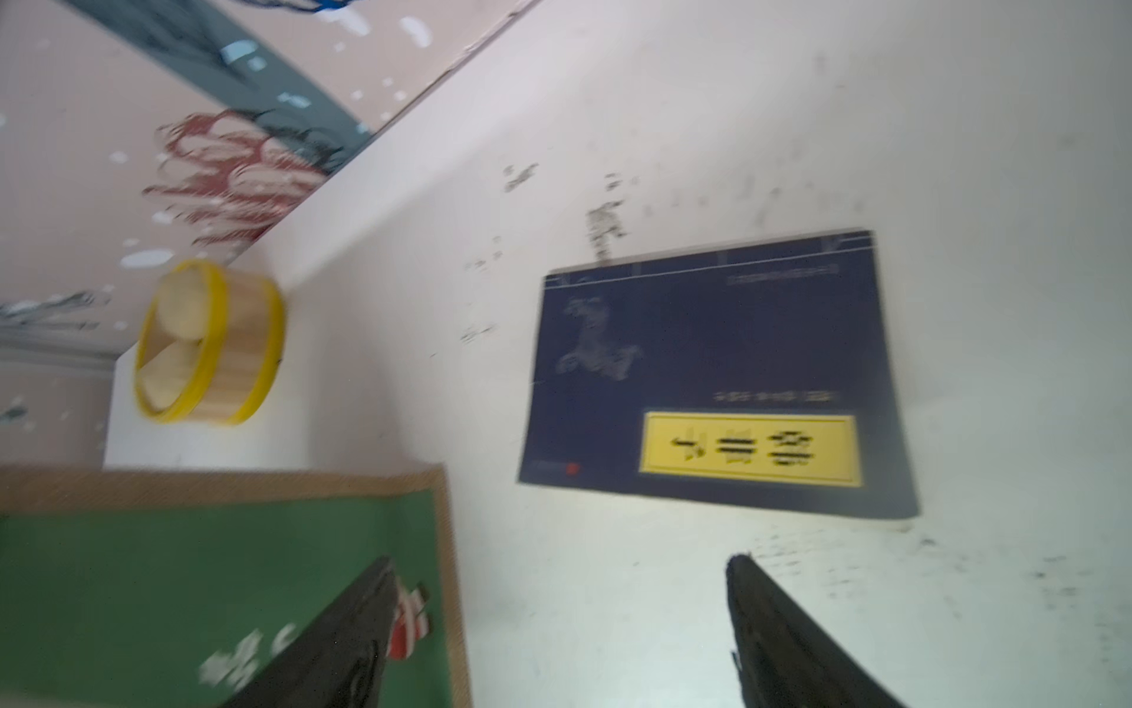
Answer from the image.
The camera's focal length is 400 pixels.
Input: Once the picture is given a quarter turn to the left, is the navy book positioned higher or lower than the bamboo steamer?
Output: Higher.
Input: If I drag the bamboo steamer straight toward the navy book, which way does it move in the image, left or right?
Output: Right.
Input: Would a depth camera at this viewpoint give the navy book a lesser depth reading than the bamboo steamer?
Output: Yes.
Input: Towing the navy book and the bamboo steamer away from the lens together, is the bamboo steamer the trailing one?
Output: No.
